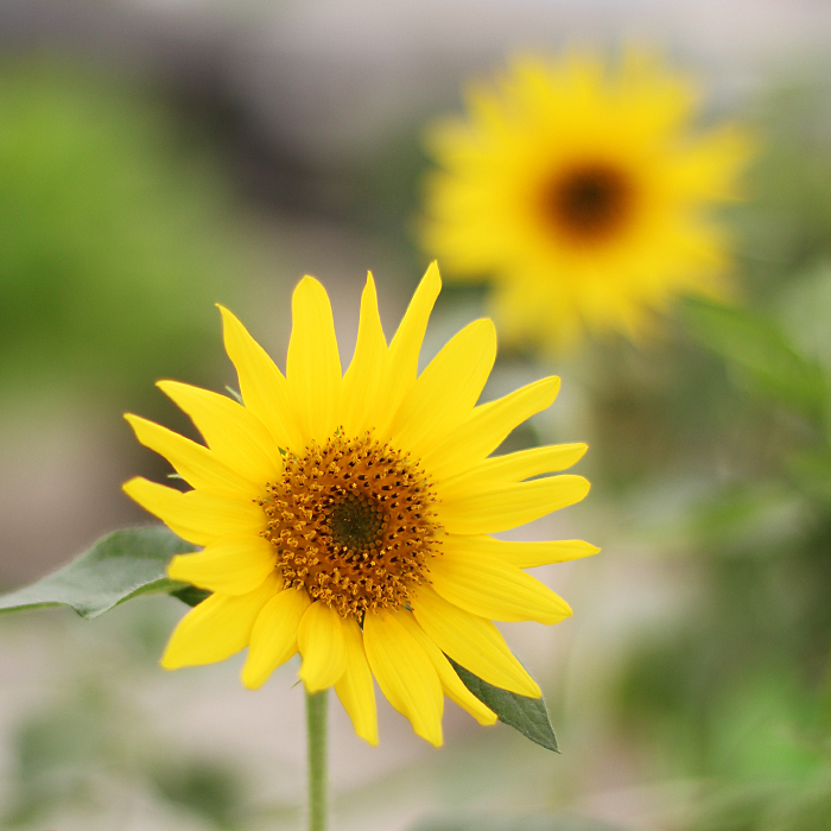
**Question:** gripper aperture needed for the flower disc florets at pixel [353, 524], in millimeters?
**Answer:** The span of the flower disc florets at pixel [353, 524] from edge to edge is 39 mm.

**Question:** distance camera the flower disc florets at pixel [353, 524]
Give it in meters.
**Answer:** From the lens, the flower disc florets at pixel [353, 524] is about 0.286 m away.

